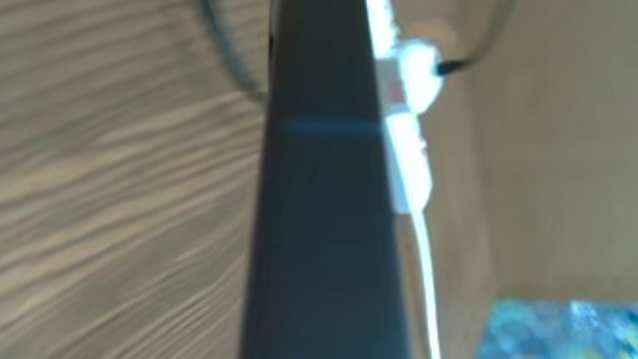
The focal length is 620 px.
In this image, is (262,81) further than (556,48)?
No

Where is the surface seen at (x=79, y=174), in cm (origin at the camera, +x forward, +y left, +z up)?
(25.0, 9.9, 0.2)

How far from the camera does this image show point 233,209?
350mm

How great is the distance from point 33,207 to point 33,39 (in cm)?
6.6

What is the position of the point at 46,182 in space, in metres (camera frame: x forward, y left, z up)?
(0.235, 0.106, -0.001)

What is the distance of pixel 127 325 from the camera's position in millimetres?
268

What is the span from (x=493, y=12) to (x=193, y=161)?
65.6 centimetres

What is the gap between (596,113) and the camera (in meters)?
0.848

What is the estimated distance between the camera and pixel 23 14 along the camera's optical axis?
233mm

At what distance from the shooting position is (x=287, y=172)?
3.20 inches

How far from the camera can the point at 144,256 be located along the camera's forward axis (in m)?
0.282

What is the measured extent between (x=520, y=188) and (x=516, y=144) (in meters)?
0.065

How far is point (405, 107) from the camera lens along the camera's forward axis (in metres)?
0.493

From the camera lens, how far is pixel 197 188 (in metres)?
0.322

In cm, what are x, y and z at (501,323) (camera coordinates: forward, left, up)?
(98.2, -28.1, -22.5)

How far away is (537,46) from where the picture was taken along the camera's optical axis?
853 mm

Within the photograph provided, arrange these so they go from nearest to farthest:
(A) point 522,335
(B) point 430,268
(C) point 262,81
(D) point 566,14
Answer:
(C) point 262,81 → (B) point 430,268 → (D) point 566,14 → (A) point 522,335

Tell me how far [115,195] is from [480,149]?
28.66 inches

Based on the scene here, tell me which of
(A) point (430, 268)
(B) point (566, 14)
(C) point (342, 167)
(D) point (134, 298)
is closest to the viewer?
(C) point (342, 167)

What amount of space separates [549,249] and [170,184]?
29.41 inches

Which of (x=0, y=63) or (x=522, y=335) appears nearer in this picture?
(x=0, y=63)

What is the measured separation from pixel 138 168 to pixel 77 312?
2.83 inches

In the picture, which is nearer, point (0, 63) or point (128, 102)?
point (0, 63)
